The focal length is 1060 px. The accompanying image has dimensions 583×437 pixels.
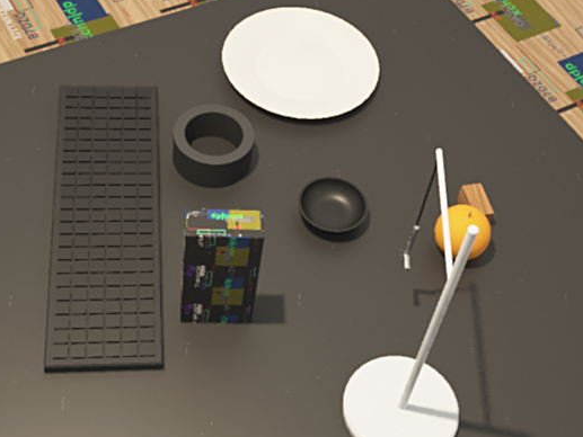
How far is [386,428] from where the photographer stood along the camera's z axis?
3.851 feet

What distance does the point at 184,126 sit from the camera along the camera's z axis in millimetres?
1367

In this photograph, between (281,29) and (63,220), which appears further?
(281,29)

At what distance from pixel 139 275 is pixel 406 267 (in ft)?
1.034

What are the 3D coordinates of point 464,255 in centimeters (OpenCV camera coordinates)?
(15.6, 3.3, 95.6)

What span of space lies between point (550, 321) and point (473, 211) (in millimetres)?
166

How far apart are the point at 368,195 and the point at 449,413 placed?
0.329 m

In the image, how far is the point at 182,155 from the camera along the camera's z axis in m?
1.347

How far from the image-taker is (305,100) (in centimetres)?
148.1

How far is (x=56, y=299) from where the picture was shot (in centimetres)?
122.5

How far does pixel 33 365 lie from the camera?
1.189m

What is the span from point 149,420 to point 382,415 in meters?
0.257

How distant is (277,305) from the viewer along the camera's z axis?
1.273 meters

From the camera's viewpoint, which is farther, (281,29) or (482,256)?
(281,29)

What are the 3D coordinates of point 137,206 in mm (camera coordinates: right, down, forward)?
(-192, -15, 1323)

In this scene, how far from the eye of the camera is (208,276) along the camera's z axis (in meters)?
1.171
